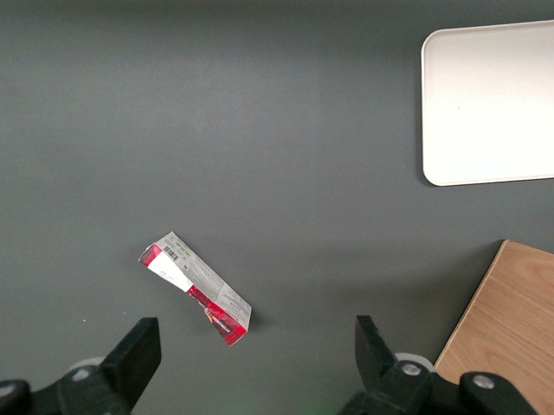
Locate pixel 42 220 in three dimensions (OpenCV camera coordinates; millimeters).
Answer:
(-451, 17, 635)

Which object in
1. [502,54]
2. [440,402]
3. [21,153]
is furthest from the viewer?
[21,153]

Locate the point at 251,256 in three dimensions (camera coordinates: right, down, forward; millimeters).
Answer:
(-54, 84, 640)

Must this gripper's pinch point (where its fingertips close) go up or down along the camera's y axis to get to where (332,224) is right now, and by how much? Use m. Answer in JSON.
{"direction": "up", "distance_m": 0.029}

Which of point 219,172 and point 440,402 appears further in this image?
point 219,172

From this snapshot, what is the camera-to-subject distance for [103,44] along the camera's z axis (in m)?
0.58

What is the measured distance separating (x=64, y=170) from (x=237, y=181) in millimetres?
323

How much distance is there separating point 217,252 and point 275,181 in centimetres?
17.3

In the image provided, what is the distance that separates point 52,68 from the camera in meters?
0.59

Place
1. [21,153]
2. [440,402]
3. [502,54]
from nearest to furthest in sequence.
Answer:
[440,402] → [502,54] → [21,153]

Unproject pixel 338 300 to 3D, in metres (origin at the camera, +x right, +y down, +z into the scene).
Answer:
(0.115, 0.172, 0.651)

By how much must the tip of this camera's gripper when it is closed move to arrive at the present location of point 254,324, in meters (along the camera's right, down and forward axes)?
(-0.038, 0.170, 0.499)

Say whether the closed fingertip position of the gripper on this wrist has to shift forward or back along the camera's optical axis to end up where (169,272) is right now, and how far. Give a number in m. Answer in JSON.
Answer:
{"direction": "forward", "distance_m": 0.374}

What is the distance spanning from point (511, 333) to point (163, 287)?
1.997ft

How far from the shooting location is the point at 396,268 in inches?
25.16

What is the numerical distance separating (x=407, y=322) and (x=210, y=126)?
529mm

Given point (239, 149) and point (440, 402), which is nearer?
point (440, 402)

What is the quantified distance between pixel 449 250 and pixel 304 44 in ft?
1.51

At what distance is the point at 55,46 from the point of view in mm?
585

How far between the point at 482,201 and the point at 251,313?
19.04 inches

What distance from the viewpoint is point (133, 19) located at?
1.890ft

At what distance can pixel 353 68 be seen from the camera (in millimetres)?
583

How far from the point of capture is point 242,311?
1.996 ft

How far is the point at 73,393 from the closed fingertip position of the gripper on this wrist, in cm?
8.3

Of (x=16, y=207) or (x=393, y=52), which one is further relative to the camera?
(x=16, y=207)

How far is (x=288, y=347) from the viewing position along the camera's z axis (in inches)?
26.33

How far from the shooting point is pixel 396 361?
4.42 inches
